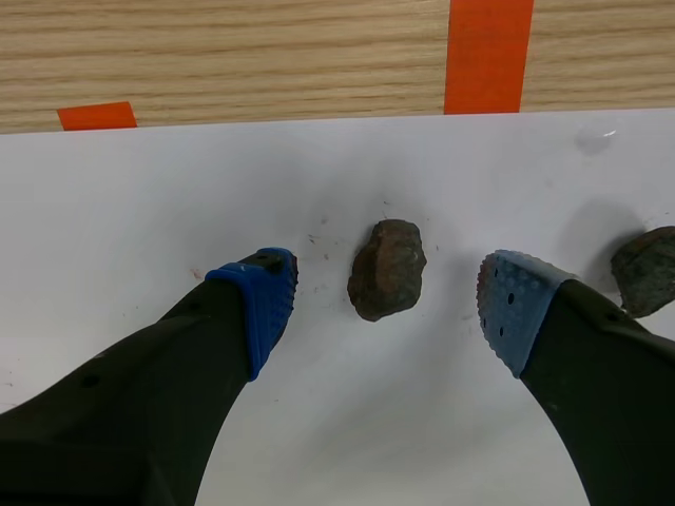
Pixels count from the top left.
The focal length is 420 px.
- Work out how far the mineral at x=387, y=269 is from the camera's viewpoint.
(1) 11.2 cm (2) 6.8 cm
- 1
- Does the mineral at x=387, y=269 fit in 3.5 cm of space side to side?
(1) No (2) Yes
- 2
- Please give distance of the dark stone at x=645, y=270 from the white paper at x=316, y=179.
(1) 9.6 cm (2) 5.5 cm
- 1
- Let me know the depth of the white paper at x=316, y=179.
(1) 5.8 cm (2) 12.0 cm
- 2
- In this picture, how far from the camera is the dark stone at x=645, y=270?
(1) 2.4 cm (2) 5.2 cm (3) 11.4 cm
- 3
